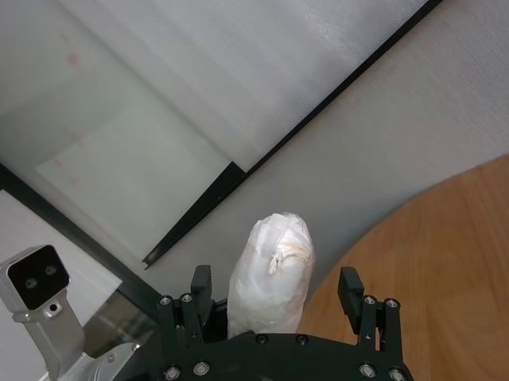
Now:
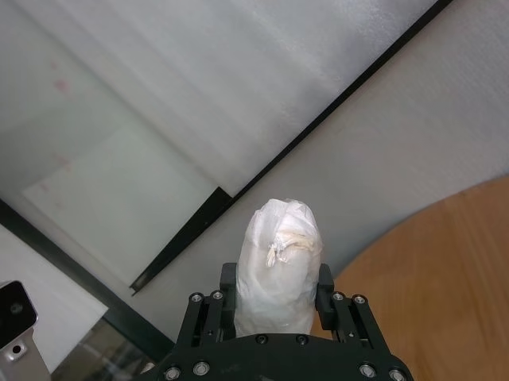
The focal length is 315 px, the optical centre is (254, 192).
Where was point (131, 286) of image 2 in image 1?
[144, 261]
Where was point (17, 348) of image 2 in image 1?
[54, 306]
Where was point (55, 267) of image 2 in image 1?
[69, 242]
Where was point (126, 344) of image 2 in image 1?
[140, 316]
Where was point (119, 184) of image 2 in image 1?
[132, 160]
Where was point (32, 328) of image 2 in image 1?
[65, 289]
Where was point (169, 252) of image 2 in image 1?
[181, 226]
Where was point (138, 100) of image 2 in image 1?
[152, 74]
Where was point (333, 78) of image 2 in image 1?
[352, 50]
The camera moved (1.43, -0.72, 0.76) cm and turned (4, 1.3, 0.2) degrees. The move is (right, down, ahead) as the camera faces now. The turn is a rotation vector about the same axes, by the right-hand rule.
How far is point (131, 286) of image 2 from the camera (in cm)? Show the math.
Same point in image 1: (144, 261)
Lens distortion: small
Corrected for the turn = (144, 261) rotated by (-4, -1.3, -0.2) degrees = (134, 286)
Disparity in x = 134 − 131 = 3 px, too small to triangulate
Estimated depth ≈ 175.7 cm
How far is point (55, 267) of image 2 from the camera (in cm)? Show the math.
Same point in image 1: (69, 242)
Lens distortion: small
Corrected for the turn = (69, 242) rotated by (-4, -1.3, -0.2) degrees = (57, 266)
Disparity in x = 57 − 55 = 2 px, too small to triangulate
Estimated depth ≈ 199.9 cm
